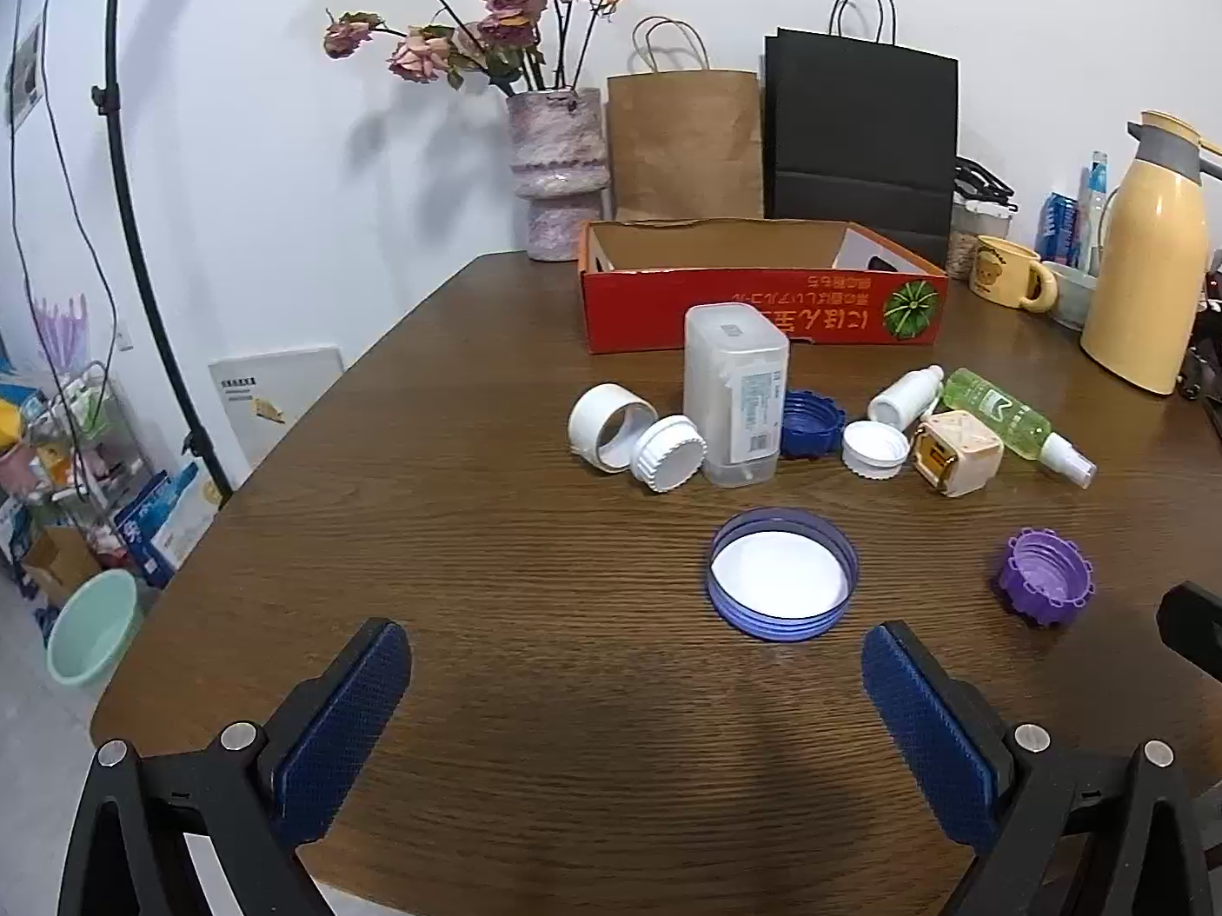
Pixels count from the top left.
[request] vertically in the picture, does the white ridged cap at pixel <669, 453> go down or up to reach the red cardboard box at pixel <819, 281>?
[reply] up
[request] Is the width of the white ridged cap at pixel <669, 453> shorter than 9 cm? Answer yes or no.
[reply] yes
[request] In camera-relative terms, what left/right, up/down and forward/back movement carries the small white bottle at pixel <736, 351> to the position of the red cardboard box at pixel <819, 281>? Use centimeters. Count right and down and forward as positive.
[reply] (10.0, -9.4, 15.3)
